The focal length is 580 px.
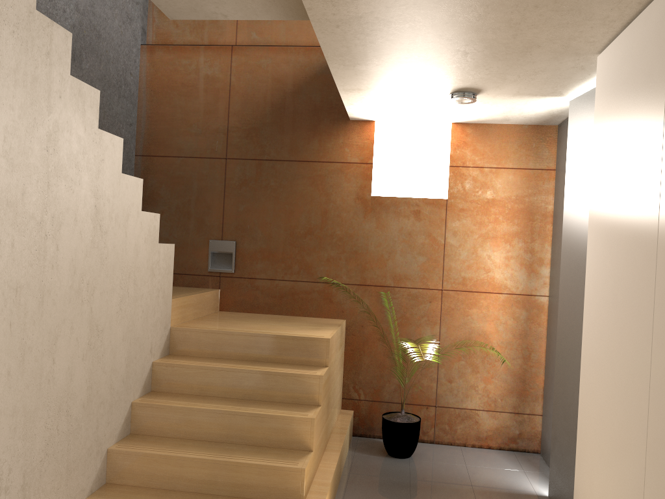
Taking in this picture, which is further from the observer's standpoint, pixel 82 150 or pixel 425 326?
pixel 425 326

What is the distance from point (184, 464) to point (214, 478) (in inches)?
6.7

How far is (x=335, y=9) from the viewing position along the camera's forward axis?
2.49 m

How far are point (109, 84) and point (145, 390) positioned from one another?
7.78 ft

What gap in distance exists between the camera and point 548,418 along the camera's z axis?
4235mm

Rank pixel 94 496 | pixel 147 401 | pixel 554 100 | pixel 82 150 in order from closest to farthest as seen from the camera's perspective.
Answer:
pixel 82 150, pixel 94 496, pixel 147 401, pixel 554 100

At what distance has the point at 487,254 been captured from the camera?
448cm

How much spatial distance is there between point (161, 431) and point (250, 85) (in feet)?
9.21

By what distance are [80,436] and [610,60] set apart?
305cm

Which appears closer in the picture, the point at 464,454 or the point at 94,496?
the point at 94,496

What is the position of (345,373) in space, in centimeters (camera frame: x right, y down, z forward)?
(11, 100, 461)

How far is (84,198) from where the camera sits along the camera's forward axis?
2.67 metres

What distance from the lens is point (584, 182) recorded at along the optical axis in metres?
3.38

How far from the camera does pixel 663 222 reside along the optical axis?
2.03 m

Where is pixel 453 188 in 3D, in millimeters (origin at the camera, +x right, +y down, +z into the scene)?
(949, -481, 4513)

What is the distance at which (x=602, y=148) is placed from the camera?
2.71 meters

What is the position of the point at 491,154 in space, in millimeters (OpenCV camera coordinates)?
(1240, -735, 4481)

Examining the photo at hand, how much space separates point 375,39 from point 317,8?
1.42ft

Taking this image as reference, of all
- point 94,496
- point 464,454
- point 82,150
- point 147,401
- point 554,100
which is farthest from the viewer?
point 464,454

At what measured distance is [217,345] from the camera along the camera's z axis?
3712mm

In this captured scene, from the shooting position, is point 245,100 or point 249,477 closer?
point 249,477

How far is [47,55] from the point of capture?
92.2 inches

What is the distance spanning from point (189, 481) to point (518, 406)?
2.63m
